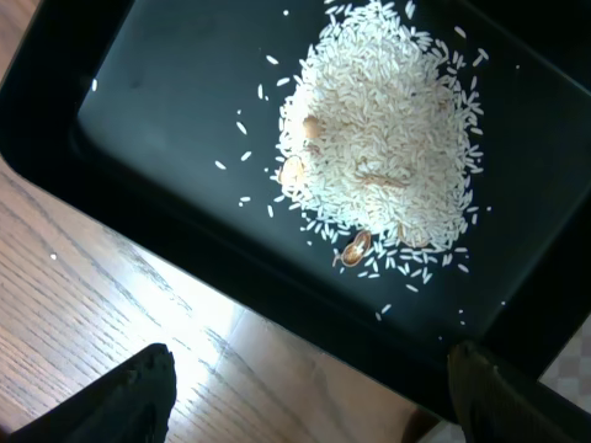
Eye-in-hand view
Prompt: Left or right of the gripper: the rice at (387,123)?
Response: right

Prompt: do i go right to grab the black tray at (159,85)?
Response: no

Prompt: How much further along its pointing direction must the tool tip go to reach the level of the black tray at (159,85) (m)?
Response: 0.137m

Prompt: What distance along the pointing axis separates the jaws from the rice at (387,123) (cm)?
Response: 12.9cm

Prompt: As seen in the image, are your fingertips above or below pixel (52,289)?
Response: below

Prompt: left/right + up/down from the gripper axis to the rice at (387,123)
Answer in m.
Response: 0.039m to the right; 0.029m up

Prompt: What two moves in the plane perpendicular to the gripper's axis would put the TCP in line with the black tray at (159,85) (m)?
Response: 0.074m to the left; 0.046m up

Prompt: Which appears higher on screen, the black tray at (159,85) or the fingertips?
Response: the black tray at (159,85)

